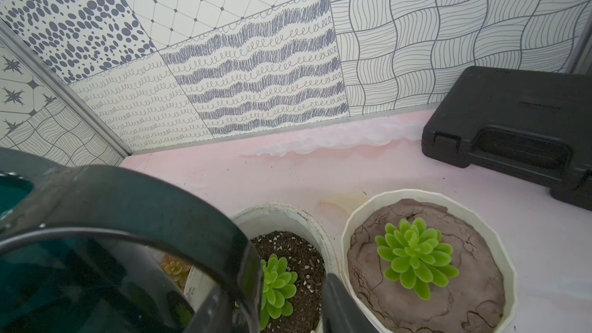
Tell me whether the succulent located at x=416, y=261 sits left of the fingers.
No

Give the along-axis distance from the fingertip plane to the succulent located at x=416, y=261. In centimetres, please. Round it. Number only.
9

